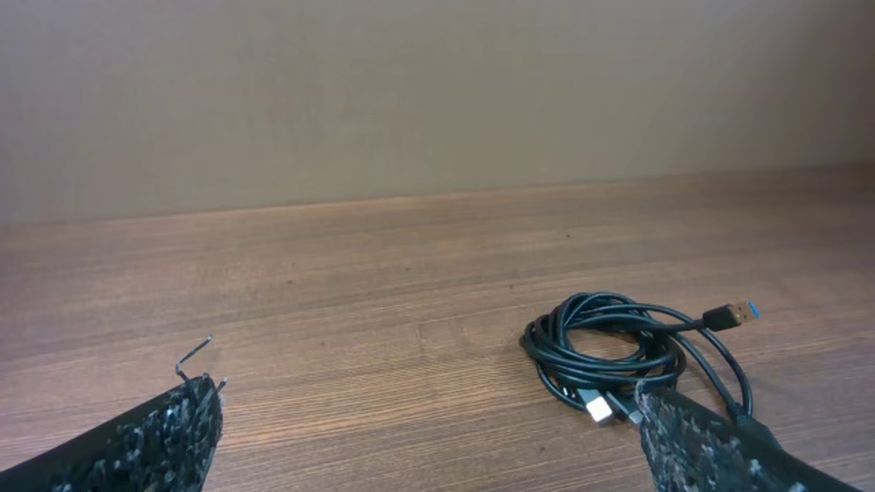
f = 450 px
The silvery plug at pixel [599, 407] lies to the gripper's right.
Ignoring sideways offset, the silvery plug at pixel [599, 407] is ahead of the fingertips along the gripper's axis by 14.9 cm.
